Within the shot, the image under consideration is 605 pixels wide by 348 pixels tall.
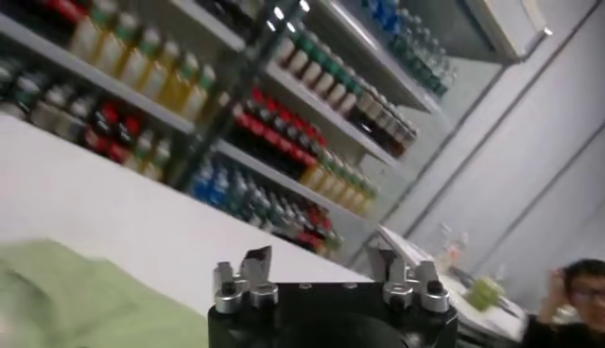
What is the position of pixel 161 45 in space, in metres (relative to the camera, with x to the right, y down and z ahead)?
(-0.497, -0.466, 1.086)

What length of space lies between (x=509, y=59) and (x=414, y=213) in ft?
5.146

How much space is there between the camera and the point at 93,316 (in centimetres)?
25.0

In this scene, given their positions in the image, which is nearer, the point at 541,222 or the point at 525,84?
the point at 525,84

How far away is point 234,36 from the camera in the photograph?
1117mm

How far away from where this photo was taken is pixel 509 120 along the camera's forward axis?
8.453 ft

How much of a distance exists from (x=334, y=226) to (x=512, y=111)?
1889mm

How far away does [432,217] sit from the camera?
2807 mm

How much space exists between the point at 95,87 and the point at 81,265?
1.205 metres

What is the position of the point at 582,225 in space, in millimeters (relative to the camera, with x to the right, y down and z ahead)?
(2862, 474, 3158)

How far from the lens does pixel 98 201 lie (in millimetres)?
365

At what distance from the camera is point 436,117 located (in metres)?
1.654

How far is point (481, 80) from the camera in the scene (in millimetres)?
1571

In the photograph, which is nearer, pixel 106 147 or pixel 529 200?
pixel 106 147

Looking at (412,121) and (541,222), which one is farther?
(541,222)

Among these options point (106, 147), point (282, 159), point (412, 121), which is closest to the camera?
point (106, 147)

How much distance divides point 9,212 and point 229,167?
1.219m

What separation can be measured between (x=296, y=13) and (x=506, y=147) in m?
2.428

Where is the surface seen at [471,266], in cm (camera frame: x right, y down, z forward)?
(172.6, 89.1, 317.5)

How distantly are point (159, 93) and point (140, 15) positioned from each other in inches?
15.07

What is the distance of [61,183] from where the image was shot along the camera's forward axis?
35.1 cm

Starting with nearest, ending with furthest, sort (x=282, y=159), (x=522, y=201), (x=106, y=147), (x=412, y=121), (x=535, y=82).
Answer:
(x=106, y=147) < (x=282, y=159) < (x=412, y=121) < (x=535, y=82) < (x=522, y=201)

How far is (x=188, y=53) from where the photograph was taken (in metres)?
1.175
